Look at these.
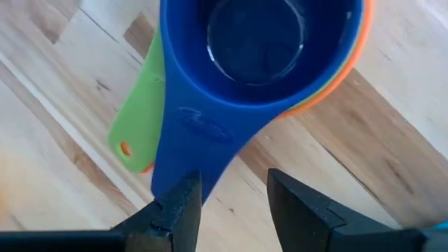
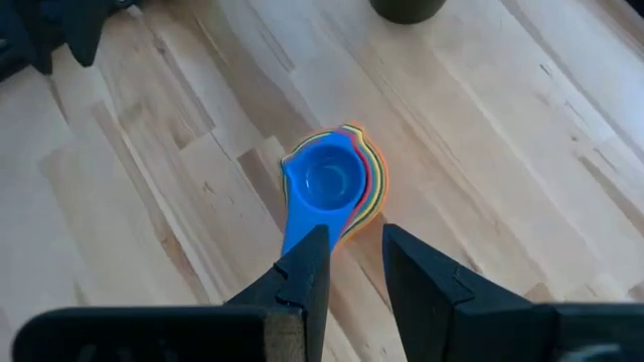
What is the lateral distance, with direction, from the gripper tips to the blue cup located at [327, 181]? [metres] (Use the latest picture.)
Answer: left: 0.01 metres
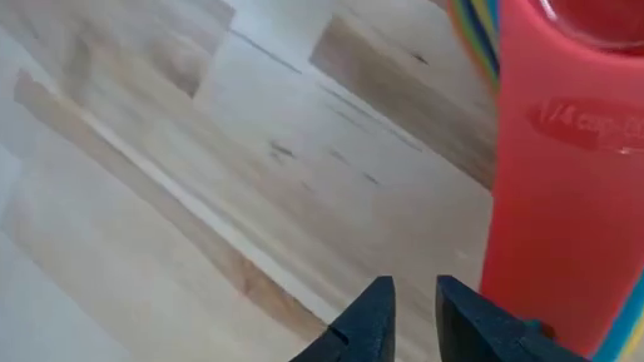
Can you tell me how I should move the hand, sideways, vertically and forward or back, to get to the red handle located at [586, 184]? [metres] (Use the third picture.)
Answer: right: 0.03 metres, up: 0.03 metres, back: 0.02 metres
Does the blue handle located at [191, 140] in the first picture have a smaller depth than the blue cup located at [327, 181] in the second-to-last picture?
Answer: yes
